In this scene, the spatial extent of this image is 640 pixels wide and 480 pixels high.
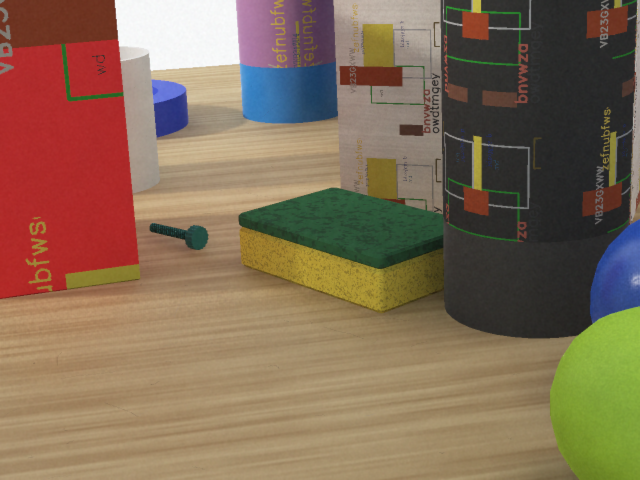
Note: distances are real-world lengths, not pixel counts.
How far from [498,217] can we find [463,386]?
0.071 meters

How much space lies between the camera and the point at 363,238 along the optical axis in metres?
0.540

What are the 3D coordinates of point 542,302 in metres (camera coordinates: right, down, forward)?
(0.087, 0.025, 0.488)

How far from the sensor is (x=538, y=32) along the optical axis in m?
0.456

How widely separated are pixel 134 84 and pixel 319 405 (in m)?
0.324

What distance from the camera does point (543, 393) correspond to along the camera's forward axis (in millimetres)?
445

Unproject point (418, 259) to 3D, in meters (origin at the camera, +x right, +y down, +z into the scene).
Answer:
(0.042, 0.008, 0.533)

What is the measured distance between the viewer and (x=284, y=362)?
481 millimetres

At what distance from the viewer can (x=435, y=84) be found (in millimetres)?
636

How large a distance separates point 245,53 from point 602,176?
45.5 centimetres

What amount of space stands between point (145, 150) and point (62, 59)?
0.189 m

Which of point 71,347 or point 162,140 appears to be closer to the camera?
point 71,347

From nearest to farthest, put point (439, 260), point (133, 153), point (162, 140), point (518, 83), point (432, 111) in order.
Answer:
point (518, 83) < point (439, 260) < point (432, 111) < point (133, 153) < point (162, 140)

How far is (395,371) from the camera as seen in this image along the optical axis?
1.537ft

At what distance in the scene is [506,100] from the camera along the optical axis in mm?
468

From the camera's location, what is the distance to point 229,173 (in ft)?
2.494

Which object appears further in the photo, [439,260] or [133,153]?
[133,153]

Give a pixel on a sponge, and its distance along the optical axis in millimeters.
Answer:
(348,247), 530 millimeters
